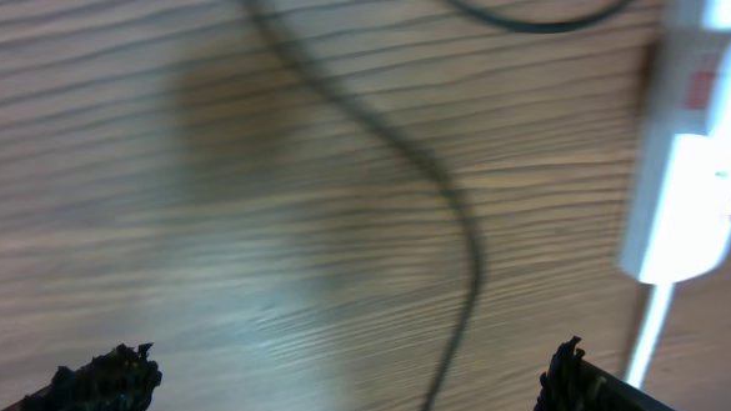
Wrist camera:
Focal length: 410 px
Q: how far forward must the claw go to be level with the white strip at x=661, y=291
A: 18.0 centimeters
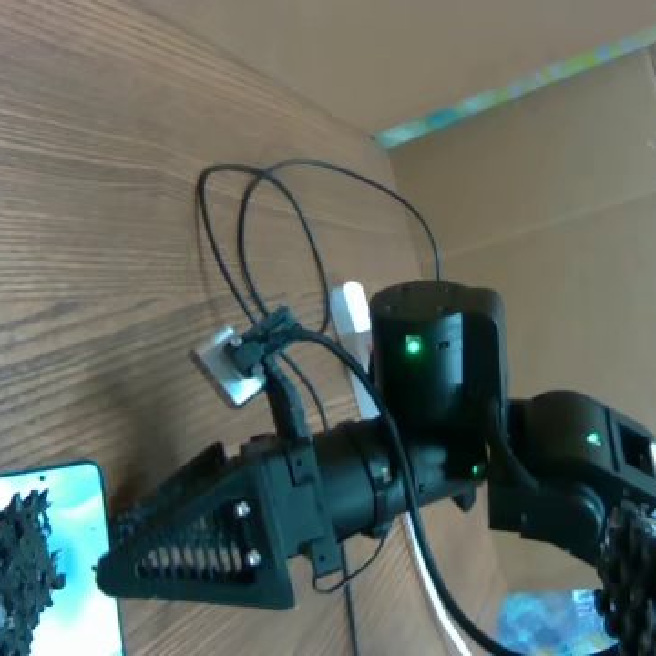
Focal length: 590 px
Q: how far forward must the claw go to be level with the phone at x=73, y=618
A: 12.9 centimeters
